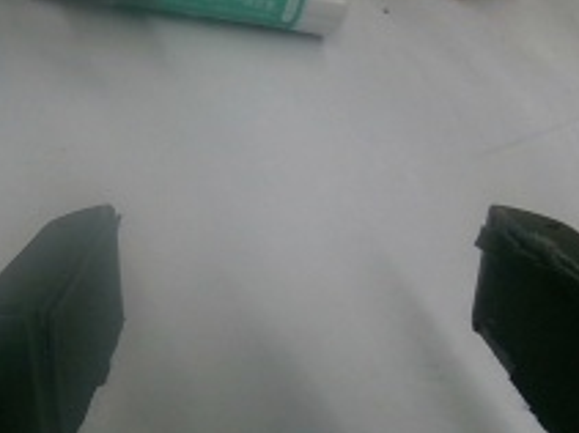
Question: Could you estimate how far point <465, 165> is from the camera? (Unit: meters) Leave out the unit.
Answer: 0.188

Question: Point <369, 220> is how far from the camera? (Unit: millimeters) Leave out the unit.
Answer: 161

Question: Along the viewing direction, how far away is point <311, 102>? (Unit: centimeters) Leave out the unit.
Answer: 18.4

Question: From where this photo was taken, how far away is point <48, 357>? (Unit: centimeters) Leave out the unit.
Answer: 7.0

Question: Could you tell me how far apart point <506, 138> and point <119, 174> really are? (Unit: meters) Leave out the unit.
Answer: 0.129

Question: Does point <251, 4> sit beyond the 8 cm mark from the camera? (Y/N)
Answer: Y

